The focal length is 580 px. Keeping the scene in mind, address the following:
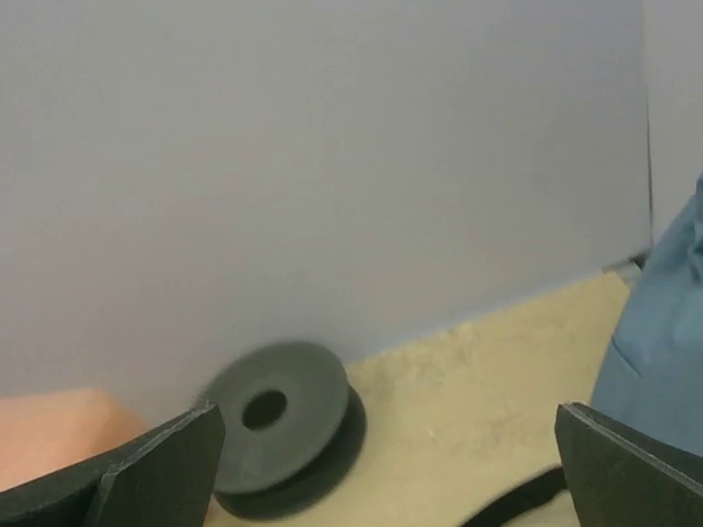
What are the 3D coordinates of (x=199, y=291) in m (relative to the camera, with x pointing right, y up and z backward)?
(-0.174, -0.032, -0.686)

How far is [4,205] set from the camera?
597mm

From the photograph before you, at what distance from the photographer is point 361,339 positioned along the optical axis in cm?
75.9

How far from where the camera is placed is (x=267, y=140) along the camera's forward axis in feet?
1.941

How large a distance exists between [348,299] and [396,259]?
79 mm

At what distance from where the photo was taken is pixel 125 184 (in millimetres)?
600

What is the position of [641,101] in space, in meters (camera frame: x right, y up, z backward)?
(0.320, 0.179, -0.616)

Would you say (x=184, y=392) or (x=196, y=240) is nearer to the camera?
(x=196, y=240)

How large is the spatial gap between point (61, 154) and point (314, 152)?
0.790 feet

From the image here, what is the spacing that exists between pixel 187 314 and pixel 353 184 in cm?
25.3

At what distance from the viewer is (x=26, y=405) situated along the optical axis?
562mm

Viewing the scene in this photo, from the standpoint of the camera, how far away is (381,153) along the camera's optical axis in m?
0.615

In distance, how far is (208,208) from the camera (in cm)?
62.7

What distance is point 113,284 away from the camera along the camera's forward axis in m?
0.665

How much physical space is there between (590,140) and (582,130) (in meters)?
0.018

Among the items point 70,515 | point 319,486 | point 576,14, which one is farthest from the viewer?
point 319,486

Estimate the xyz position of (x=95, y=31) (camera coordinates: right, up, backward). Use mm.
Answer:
(-218, 199, -516)

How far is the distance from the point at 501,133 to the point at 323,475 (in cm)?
41.6

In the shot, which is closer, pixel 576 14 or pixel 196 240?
pixel 576 14

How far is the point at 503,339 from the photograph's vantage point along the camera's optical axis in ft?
2.299

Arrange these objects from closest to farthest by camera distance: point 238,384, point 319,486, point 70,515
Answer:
point 70,515 → point 319,486 → point 238,384

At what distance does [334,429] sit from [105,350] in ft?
1.001

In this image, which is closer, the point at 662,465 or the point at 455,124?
the point at 662,465
